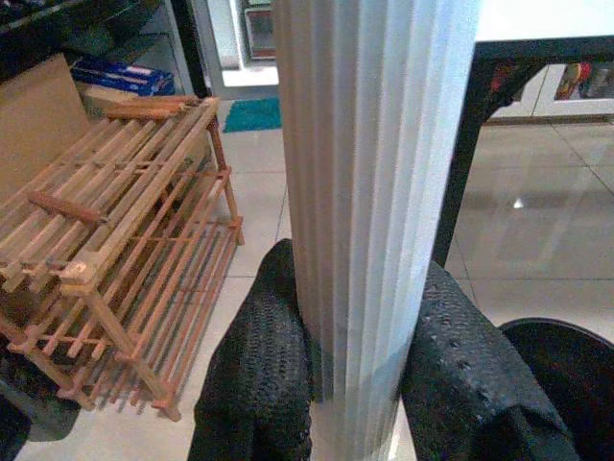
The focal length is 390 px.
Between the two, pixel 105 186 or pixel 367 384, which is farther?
pixel 105 186

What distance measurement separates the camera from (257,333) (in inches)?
2.46

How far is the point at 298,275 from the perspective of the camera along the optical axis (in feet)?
0.210

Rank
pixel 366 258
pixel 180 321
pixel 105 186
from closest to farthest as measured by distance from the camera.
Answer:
pixel 366 258 → pixel 105 186 → pixel 180 321

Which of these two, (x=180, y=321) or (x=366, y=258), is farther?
(x=180, y=321)

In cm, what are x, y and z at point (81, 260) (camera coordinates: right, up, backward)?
(-32.1, -4.3, -54.3)

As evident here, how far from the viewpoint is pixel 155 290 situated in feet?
2.449

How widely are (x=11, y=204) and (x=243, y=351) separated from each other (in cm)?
78.3

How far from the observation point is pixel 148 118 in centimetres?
87.6

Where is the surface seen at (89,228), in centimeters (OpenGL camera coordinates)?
(-34.6, 0.3, -60.9)

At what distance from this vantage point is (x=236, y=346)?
62 millimetres

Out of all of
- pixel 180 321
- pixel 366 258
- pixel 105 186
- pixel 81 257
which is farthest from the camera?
pixel 180 321

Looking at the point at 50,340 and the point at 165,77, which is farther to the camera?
the point at 165,77

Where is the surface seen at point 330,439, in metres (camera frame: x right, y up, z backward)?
(0.005, -0.048, -0.089)

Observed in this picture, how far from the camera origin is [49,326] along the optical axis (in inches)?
28.38

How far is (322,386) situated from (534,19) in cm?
49.4

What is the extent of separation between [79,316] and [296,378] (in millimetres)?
810

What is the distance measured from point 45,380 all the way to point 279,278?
0.907 metres

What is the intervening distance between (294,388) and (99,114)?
1.141 meters

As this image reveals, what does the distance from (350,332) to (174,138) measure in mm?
824

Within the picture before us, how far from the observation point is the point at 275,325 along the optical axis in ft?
0.210

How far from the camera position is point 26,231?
0.609 metres

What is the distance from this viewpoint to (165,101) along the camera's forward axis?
90.4 centimetres
